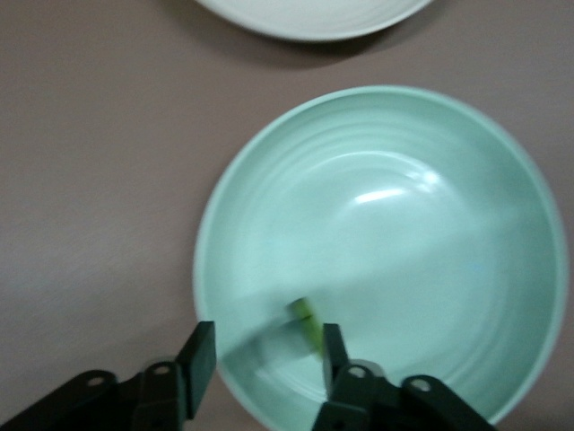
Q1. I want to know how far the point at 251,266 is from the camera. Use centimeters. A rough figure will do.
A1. 20

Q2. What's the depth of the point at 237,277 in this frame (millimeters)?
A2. 198

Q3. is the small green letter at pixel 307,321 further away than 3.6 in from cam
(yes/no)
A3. Yes.

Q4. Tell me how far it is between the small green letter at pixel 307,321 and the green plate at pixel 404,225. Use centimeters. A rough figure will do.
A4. 8

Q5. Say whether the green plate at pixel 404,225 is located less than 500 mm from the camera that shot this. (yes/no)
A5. Yes.

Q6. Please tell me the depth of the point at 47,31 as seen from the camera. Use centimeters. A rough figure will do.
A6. 20

